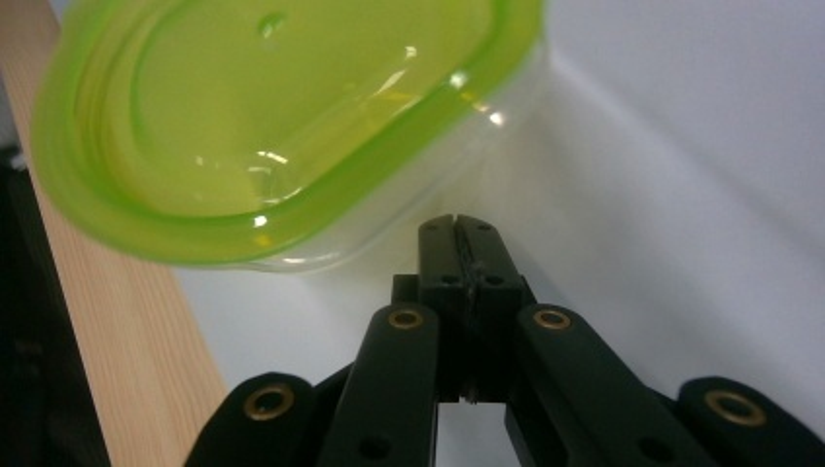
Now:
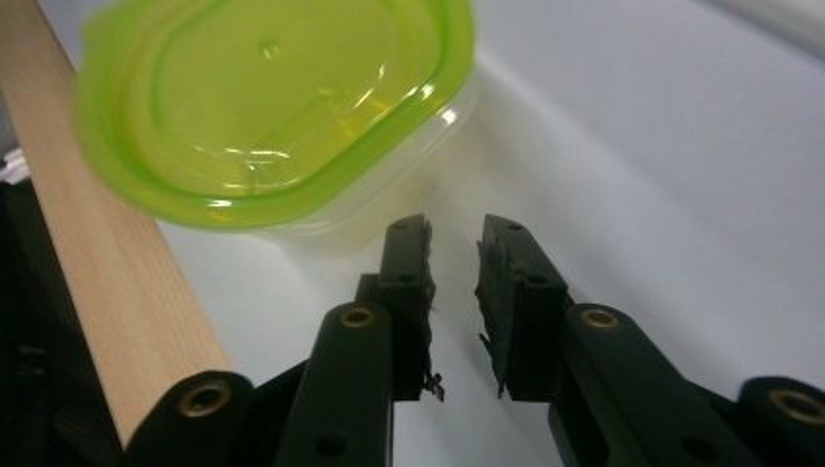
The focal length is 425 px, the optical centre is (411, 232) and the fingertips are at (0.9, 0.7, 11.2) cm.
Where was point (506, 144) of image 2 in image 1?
[567, 151]
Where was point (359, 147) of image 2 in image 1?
[383, 141]
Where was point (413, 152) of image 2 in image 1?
[456, 156]
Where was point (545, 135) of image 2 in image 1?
[610, 139]
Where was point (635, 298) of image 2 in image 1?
[696, 323]
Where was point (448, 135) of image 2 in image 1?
[499, 138]
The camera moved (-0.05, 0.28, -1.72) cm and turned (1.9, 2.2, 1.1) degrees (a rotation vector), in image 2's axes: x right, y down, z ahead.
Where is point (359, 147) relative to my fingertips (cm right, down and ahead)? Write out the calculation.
Same point in image 1: (383, 141)
Lens distortion: small
Corrected for the turn = (383, 141) rotated by (-1.9, -2.2, -1.1) degrees = (365, 156)
Disparity in y = 156 - 147 = 9 px, too small to triangulate
Estimated depth ~ 9.2 cm
Right of the camera = (x - centre x) * depth / focal length = (359 - 411) * 9.2 / 425 = -1.1 cm
Down from the camera = (y - centre y) * depth / focal length = (147 - 232) * 9.2 / 425 = -1.8 cm
From the fingertips = (right, down, depth) - fingertips = (-1.1, -1.8, 9.2) - (0.9, 0.7, 11.2) = (-2.0, -2.5, -2.0) cm
Between the fingers? no
